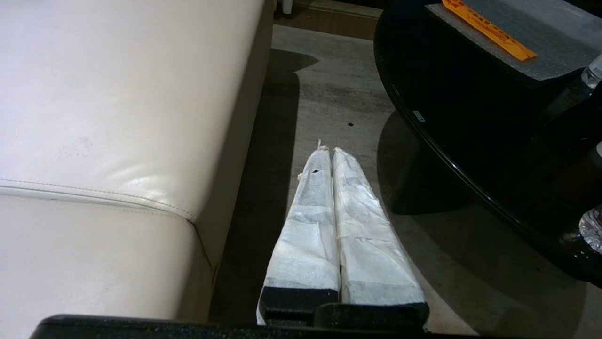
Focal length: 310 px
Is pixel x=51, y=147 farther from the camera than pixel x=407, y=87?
no
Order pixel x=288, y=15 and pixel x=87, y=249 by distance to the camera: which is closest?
pixel x=87, y=249
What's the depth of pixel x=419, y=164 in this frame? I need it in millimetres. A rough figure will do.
around 662 millimetres
